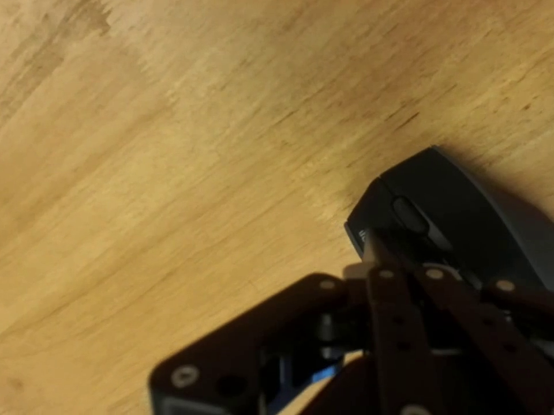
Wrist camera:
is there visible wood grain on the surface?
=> Yes, there is.
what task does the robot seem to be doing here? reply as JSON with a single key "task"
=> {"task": "reaching for or grasping a computer mouse on a wooden surface"}
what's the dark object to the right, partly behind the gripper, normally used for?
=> Moving a cursor and clicking on a computer.
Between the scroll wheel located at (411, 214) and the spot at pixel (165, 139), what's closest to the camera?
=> The scroll wheel located at (411, 214) is the nearer one.
